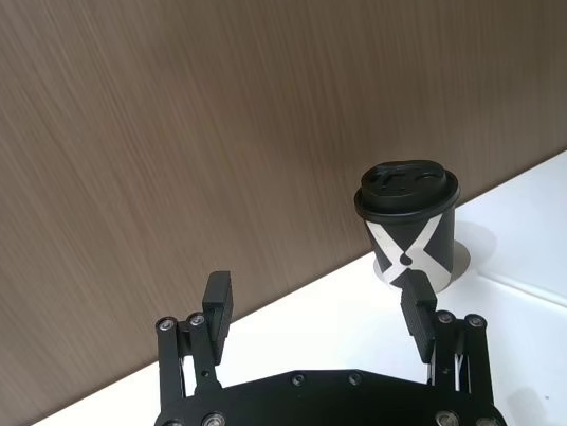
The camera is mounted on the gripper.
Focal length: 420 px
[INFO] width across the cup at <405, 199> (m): 0.075
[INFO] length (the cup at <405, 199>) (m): 0.113
